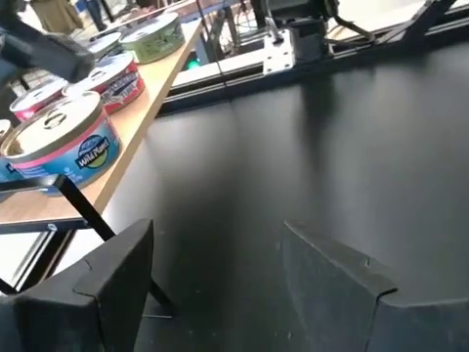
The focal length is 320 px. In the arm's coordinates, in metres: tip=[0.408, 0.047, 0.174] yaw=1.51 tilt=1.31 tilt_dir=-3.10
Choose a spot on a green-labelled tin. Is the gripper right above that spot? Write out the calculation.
Green-labelled tin: at (154, 39)
Spot straight below the gripper: below the image
Offset right in the image ≈ -0.056 m
Offset up in the image ≈ 0.351 m
Image right, in the arm's axes = (cos(yaw), sin(yaw)) = (cos(1.51), sin(1.51)) = (0.061, 0.998)
Image up, in the arm's axes = (-sin(yaw), cos(yaw)) = (-0.998, 0.061)
Move = offset right × image right + offset up × image up = -0.056 × (0.061, 0.998) + 0.351 × (-0.998, 0.061) = (-0.354, -0.034) m
Goal = tip + move = (0.408, 0.047) + (-0.354, -0.034) = (0.054, 0.013) m
Distance to move = √((-0.354)² + (-0.034)²) = 0.356 m
Lined up (within 0.02 m)? 0.356 ≥ 0.02, so no
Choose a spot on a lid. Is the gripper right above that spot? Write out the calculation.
Lid: at (113, 65)
Spot straight below the gripper: below the image
Offset right in the image ≈ -0.095 m
Offset up in the image ≈ 0.273 m
Image right, in the arm's axes = (cos(yaw), sin(yaw)) = (cos(1.51), sin(1.51)) = (0.061, 0.998)
Image up, in the arm's axes = (-sin(yaw), cos(yaw)) = (-0.998, 0.061)
Move = offset right × image right + offset up × image up = -0.095 × (0.061, 0.998) + 0.273 × (-0.998, 0.061) = (-0.278, -0.078) m
Goal = tip + move = (0.408, 0.047) + (-0.278, -0.078) = (0.130, -0.031) m
Distance to move = √((-0.278)² + (-0.078)²) = 0.289 m
Lined up (within 0.02 m)? 0.289 ≥ 0.02, so no
